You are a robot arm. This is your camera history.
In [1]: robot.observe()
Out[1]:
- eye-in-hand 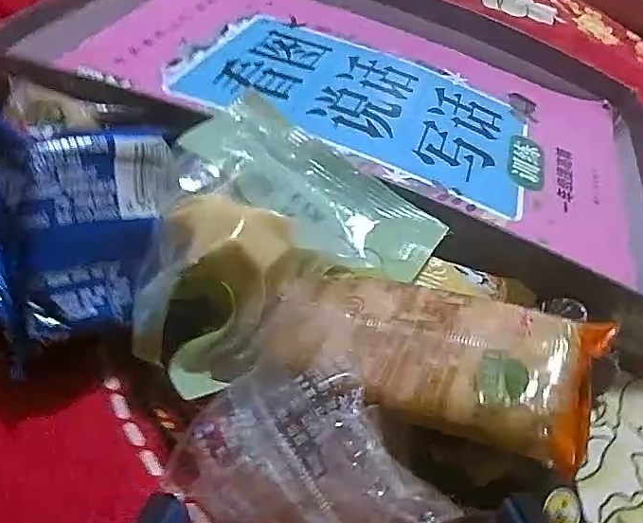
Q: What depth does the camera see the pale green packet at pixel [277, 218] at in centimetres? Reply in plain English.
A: It's 13.9 cm away.
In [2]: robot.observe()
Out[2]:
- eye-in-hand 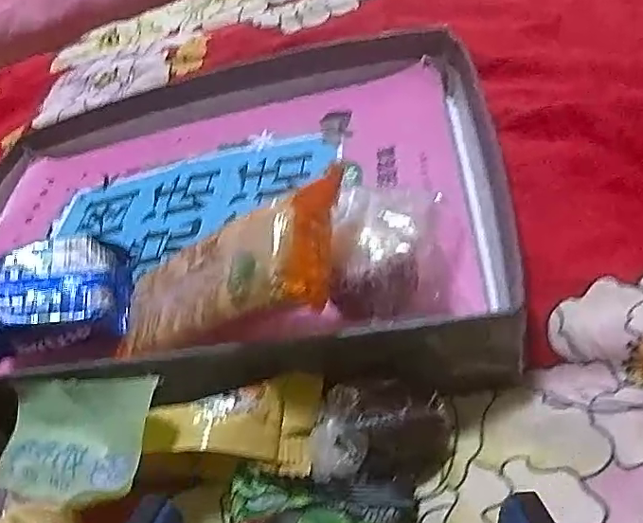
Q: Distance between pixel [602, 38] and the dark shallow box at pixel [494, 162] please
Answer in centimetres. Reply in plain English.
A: Roughly 17.5 cm in a straight line.
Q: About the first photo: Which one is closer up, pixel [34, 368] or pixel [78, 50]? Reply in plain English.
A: pixel [34, 368]
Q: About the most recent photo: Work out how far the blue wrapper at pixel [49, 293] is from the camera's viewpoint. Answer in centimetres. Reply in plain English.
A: The blue wrapper at pixel [49, 293] sits about 21.4 cm away.
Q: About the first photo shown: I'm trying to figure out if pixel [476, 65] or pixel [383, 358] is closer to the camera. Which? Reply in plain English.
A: Pixel [383, 358] is nearer.
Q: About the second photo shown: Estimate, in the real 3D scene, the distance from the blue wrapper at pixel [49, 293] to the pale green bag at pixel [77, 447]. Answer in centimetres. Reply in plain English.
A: Around 7.5 cm, point to point.
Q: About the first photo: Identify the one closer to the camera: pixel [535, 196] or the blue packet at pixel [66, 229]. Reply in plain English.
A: The blue packet at pixel [66, 229] is nearer.
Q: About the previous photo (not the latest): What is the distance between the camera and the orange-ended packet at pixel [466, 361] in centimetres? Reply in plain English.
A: Estimated at 12.3 cm.
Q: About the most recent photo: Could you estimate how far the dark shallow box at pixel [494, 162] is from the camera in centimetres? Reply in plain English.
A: I'd estimate 21.2 cm.
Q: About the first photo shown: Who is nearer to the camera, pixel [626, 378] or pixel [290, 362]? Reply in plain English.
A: Pixel [290, 362] is closest.
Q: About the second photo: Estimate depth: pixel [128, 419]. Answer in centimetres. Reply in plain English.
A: Maybe 15.5 cm.
